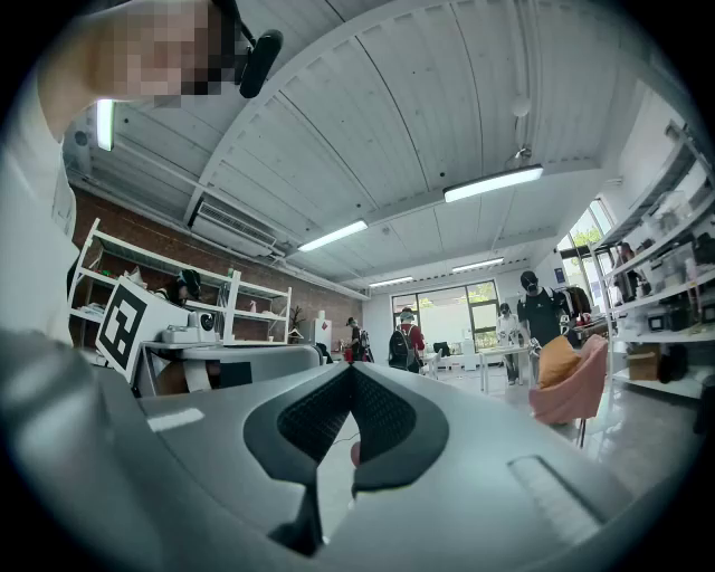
Question: Which of these two is further from the camera: the point at x=230, y=188, the point at x=427, y=155?
Answer: point at x=230, y=188

Question: Is the point at x=485, y=249 or the point at x=387, y=216 the nearer one?
Answer: point at x=387, y=216

Question: Is the point at x=427, y=148 out past 3.3 m from the camera?
Answer: No.

Question: How far from the camera would you say the point at x=308, y=334 is, in meters? No need to be exact. Number only.
Answer: 3.5

Question: What's the distance from my viewpoint to the point at x=397, y=362, in meters? No need to be exact. Number only.
Answer: 2.0

Question: Estimate how far the point at x=308, y=334 lies from the point at x=427, y=155 in the physical scene. I need it in meters. No need to be exact. Number only.
Answer: 3.6

